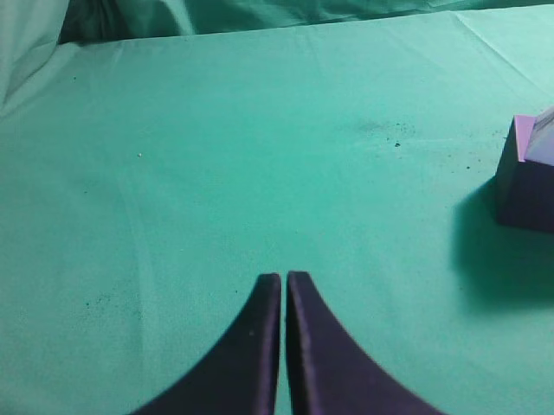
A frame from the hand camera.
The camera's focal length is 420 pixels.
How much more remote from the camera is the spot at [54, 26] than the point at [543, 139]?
32.4 cm

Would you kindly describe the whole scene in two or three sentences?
A mostly bare green surface, which looks like a cloth or sheet, fills most of the view and has a few small dark specks on it. Two dark, slender gripper fingers reach in from the bottom edge. At the right, a dark purple box-like object with something pale on top is partly cut off by the edge of the picture.

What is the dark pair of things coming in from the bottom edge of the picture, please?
The gripper's fingers

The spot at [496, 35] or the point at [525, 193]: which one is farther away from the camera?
The spot at [496, 35]

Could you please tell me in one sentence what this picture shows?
A green surface is seen from above, with two dark gripper fingers at the bottom and part of a dark purple, box-like object at the right edge.

